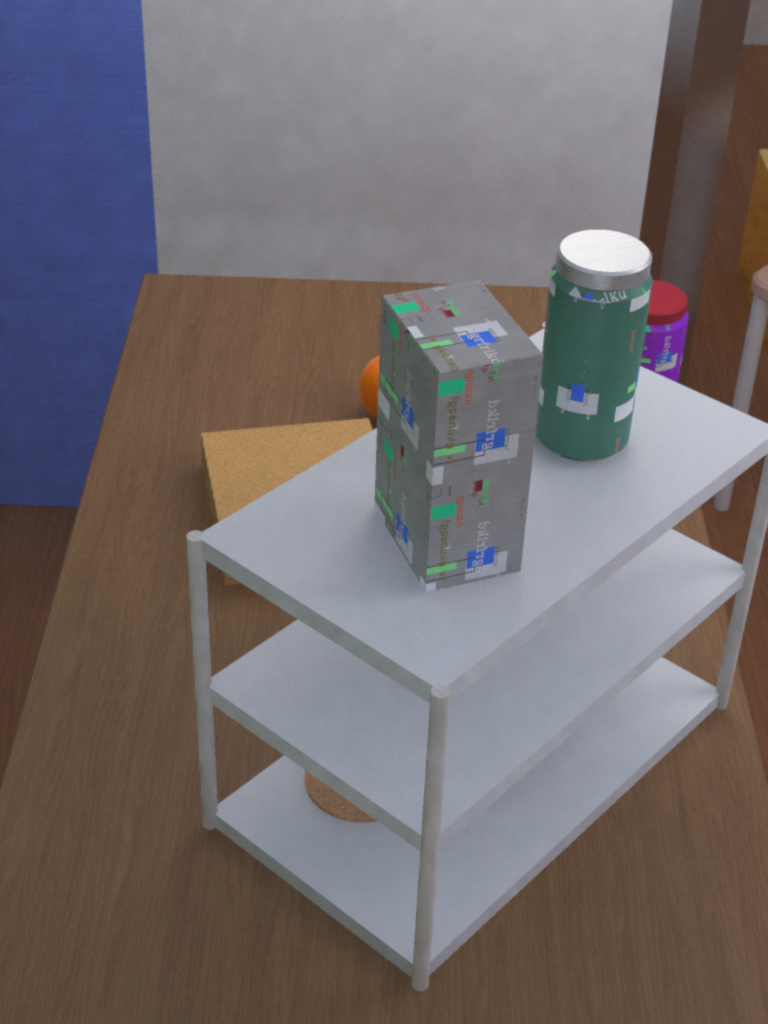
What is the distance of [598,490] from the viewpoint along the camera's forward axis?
43.81 inches

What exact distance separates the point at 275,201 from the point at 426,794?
1.220 m

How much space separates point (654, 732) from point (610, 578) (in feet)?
0.479

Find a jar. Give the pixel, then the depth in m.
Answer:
(593, 344), 1.075 m

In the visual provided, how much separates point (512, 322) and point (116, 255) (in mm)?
1626

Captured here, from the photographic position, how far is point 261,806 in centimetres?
122.4

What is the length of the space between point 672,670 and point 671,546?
0.135 metres

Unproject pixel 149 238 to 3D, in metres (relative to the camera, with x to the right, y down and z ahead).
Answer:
(-0.364, -0.425, 2.468)

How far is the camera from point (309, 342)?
1.803 m

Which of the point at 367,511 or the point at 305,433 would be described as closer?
the point at 367,511

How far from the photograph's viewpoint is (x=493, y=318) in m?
0.969

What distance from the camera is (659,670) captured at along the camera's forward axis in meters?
1.361

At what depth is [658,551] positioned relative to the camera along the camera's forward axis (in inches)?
50.23

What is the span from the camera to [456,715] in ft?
3.674

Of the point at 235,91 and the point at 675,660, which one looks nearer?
the point at 675,660

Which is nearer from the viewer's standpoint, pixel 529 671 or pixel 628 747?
pixel 529 671

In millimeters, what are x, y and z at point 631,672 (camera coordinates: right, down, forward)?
(182, 118, 1166)

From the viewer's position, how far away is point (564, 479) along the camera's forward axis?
1.122 metres
